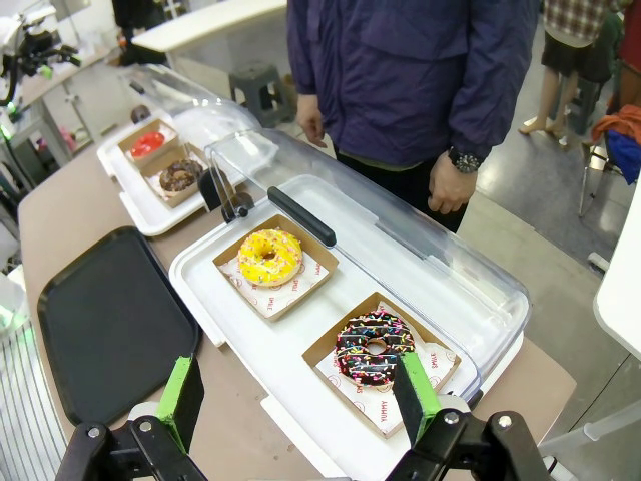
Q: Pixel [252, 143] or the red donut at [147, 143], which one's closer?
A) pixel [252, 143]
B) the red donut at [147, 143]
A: A)
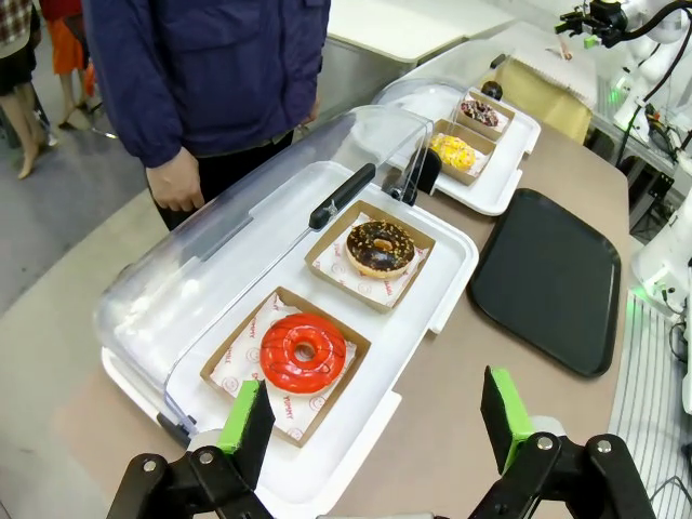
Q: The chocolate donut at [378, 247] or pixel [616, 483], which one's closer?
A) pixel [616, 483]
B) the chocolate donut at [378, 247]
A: A)
